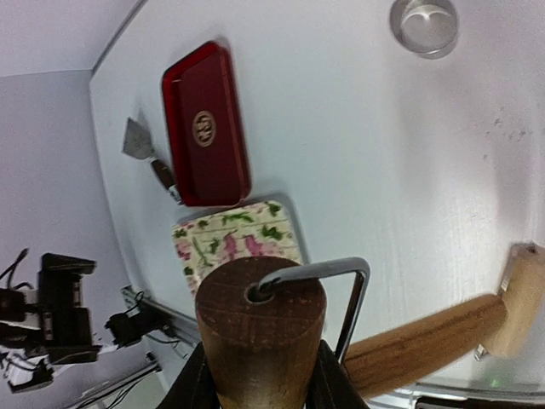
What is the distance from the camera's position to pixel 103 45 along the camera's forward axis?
0.673 metres

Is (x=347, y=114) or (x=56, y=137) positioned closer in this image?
(x=347, y=114)

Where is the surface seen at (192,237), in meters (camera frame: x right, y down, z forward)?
(-0.135, 0.059, 0.525)

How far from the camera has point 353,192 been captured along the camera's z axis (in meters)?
0.301

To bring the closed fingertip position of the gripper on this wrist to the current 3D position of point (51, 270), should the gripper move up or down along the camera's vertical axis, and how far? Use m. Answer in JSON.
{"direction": "down", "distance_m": 0.027}

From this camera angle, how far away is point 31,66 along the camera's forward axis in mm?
602

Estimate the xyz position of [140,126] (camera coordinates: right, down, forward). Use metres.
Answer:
(-0.256, -0.160, 0.549)

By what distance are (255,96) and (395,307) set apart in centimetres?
30.5

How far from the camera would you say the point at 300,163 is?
33.8 centimetres

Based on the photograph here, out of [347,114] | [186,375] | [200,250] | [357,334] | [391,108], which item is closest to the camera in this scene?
[186,375]

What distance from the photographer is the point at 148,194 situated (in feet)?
2.023

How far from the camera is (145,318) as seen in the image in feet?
2.357

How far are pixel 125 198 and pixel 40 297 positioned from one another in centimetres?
47.8

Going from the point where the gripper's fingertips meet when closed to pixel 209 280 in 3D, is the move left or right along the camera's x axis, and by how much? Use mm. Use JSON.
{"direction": "left", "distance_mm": 17}

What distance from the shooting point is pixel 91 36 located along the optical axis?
59.8cm

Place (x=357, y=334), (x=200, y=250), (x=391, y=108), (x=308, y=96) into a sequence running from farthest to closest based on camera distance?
(x=200, y=250) → (x=357, y=334) → (x=308, y=96) → (x=391, y=108)

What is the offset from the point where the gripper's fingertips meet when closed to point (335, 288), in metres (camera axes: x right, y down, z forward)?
(0.083, 0.051, 0.251)

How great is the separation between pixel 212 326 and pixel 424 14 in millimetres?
293

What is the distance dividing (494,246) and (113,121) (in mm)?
809

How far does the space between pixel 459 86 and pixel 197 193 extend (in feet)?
1.340

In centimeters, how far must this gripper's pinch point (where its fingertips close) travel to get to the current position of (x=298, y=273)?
4.0

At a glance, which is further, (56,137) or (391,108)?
(56,137)

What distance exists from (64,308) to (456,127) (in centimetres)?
46.4

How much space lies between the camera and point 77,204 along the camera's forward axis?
77.1 centimetres

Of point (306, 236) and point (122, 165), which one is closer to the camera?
point (306, 236)

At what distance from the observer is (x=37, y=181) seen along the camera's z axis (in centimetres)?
68.0

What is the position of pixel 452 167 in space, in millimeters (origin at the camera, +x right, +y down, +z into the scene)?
(168, -34, 227)
